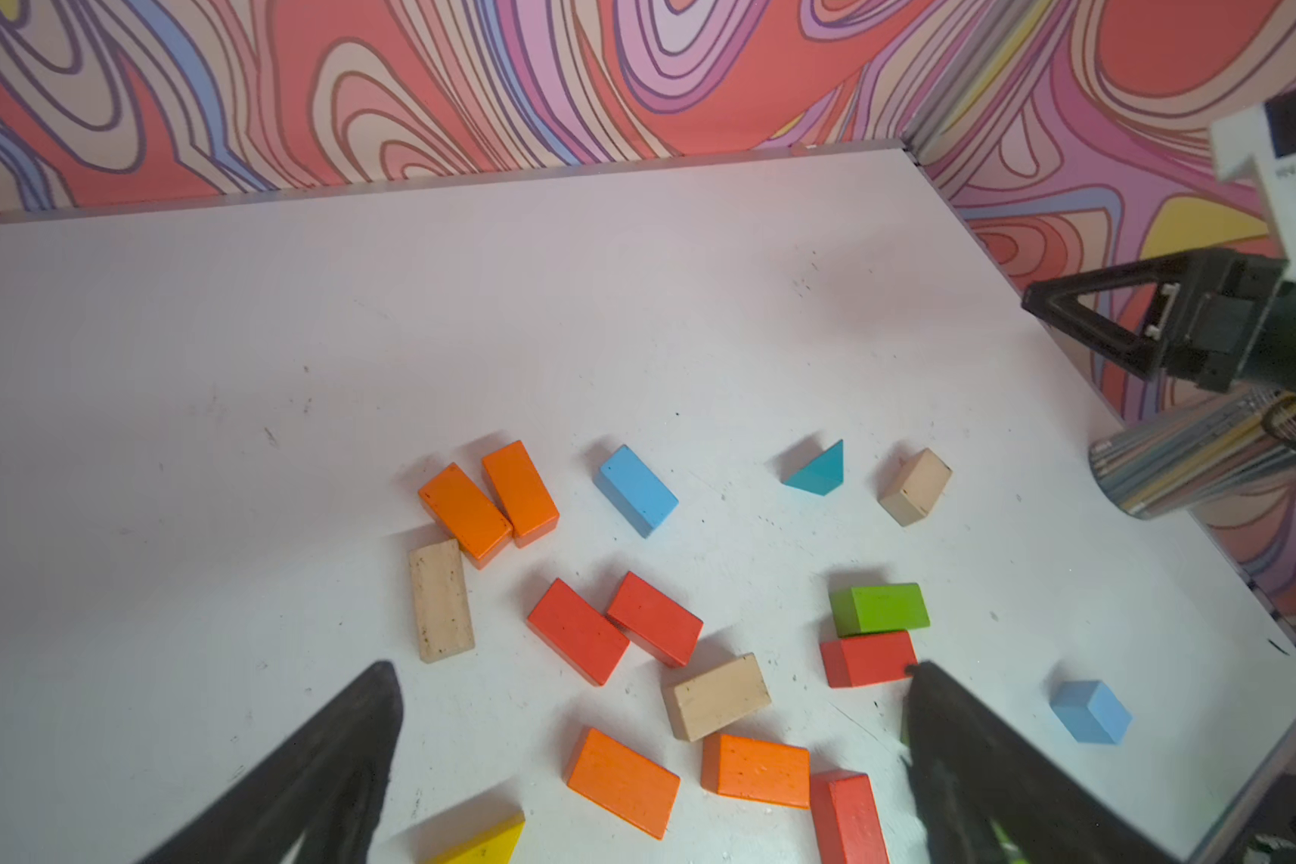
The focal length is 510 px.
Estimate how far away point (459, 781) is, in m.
0.28
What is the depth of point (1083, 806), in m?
0.06
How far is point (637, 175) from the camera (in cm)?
56.4
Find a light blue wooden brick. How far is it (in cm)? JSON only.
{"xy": [635, 490], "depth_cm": 36.7}
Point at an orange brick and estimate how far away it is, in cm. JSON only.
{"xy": [615, 777], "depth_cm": 28.1}
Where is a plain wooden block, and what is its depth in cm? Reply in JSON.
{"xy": [720, 695], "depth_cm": 31.3}
